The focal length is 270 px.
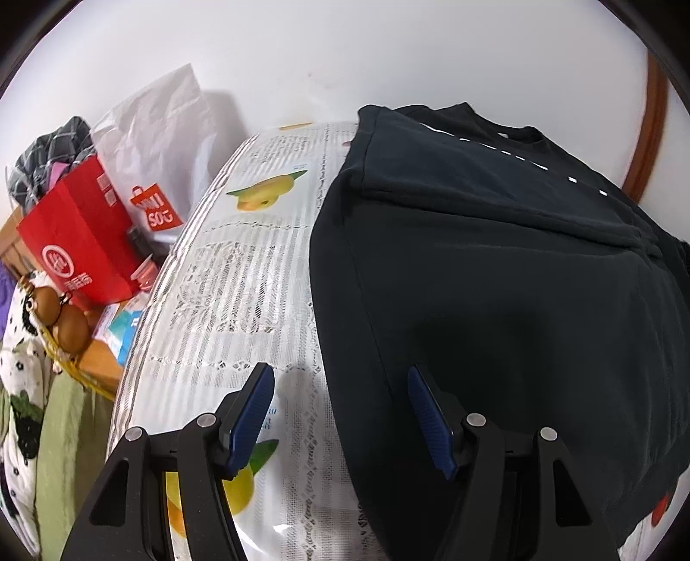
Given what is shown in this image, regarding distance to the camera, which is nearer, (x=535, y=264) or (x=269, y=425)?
(x=269, y=425)

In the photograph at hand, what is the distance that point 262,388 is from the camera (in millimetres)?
101

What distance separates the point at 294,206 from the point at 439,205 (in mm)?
121

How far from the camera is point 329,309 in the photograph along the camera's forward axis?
0.143 metres

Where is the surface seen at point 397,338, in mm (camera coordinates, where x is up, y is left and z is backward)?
(-21, -29, -133)

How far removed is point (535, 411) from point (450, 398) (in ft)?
0.225

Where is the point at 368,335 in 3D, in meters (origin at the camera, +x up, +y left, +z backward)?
(-0.019, -0.014, -0.133)

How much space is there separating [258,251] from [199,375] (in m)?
0.097

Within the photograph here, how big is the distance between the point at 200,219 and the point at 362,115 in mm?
282

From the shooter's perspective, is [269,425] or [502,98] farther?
[502,98]

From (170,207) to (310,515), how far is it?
431mm

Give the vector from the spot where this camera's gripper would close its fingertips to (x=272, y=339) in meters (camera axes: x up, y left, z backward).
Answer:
(0.011, 0.039, -0.013)

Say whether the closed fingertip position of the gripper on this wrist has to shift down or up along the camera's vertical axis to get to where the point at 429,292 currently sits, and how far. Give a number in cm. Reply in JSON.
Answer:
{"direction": "up", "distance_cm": 3.7}

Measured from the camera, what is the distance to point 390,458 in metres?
0.097

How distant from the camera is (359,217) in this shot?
0.191 m

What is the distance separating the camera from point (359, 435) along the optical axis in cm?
10.5

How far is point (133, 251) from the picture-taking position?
0.366m

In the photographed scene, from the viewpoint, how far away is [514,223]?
194 millimetres

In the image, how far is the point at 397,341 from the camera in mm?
131

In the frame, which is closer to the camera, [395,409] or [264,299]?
[395,409]

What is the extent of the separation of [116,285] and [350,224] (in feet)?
1.459

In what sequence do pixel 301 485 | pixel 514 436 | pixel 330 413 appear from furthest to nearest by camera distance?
pixel 330 413 > pixel 301 485 > pixel 514 436

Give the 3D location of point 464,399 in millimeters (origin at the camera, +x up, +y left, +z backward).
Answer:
(-49, -59, -111)

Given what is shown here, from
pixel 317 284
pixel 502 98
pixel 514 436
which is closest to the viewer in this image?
pixel 514 436

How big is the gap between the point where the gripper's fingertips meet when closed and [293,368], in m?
0.025

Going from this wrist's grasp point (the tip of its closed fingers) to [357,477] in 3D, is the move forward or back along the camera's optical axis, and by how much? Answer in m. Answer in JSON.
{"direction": "back", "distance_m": 0.036}

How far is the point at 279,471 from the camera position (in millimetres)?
101
